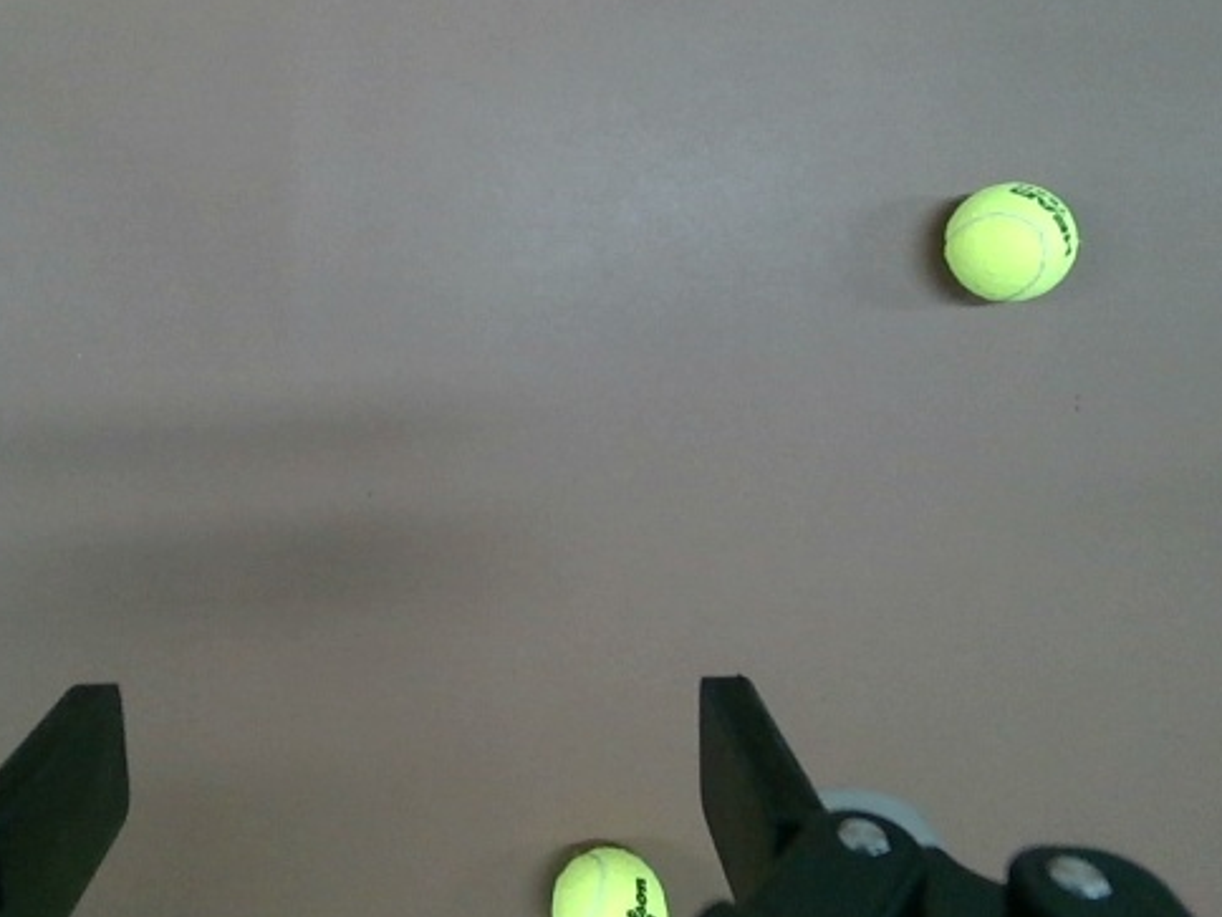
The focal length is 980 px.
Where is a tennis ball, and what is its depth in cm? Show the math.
Pixel: (1013, 233)
Endpoints: (1012, 183), (1012, 299)
Apparent size = 299 - 183 = 116 px
Physical size ≈ 6.4 cm
Depth = focal length × physical size / apparent size = 980 × 6.4 / 116 = 54.1 cm
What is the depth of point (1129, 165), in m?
0.576
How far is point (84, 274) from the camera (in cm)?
58.7
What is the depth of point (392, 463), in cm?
59.3
